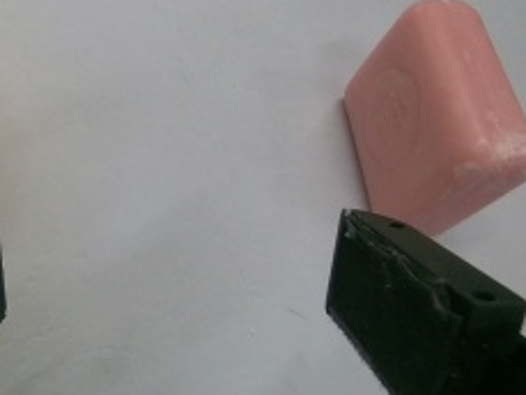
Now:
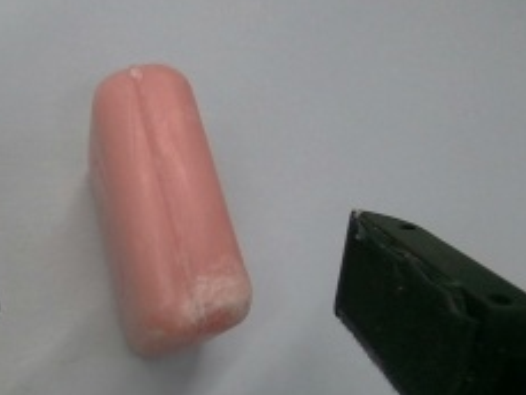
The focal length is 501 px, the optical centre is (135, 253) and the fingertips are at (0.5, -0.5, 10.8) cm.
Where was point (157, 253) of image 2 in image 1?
[470, 109]
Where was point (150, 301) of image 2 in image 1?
[464, 139]
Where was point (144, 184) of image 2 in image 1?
[455, 68]
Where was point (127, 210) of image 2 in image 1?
[438, 84]
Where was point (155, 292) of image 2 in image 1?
[470, 133]
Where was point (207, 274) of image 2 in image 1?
[513, 131]
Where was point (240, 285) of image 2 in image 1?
out of view
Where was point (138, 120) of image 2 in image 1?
[446, 29]
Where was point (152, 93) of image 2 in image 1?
[457, 15]
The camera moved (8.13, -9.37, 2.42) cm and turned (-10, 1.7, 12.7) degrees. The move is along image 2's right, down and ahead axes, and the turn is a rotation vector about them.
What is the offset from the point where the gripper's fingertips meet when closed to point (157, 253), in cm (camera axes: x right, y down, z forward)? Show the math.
Match in image 1: (470, 109)
Lens distortion: small
Corrected for the turn = (470, 109) rotated by (10, -1.7, -12.7) degrees = (423, -63)
Parallax in y = -63 - 253 = -316 px
Pixels from centre = -63 - 253 = -316 px
Depth = (focal length * move down - pixels from centre * move ahead) / parallax = (501 * (-9.37) - (-316) * 2.42) / (-316) = (-4694.37 - (-764.72)) / (-316) = -3929.65 / (-316) = 12.4 cm
Right of the camera = (x - centre x) * depth / focal length = (157 - 135) * 12.4 / 501 = 0.5 cm
Down from the camera = (y - centre y) * depth / focal length = (253 - 253) * 12.4 / 501 = 0.0 cm
From the fingertips = (right, down, depth) - fingertips = (0.5, 0.0, 12.4) - (0.5, -0.5, 10.8) = (0.0, 0.5, 1.6) cm
Between the fingers? maybe
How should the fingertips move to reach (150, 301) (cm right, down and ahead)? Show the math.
Match in image 1: (464, 139)
Lens distortion: small
Corrected for the turn = (464, 139) rotated by (10, -1.7, -12.7) degrees = (421, -28)
Parallax in y = -28 - 301 = -329 px
Pixels from centre = -28 - 253 = -281 px
Depth = (focal length * move down - pixels from centre * move ahead) / parallax = (501 * (-9.37) - (-281) * 2.42) / (-329) = (-4694.37 - (-680.02)) / (-329) = -4014.35 / (-329) = 12.2 cm
Right of the camera = (x - centre x) * depth / focal length = (150 - 135) * 12.2 / 501 = 0.4 cm
Down from the camera = (y - centre y) * depth / focal length = (301 - 253) * 12.2 / 501 = 1.2 cm
From the fingertips = (right, down, depth) - fingertips = (0.4, 1.2, 12.2) - (0.5, -0.5, 10.8) = (-0.1, 1.7, 1.4) cm
Between the fingers? no
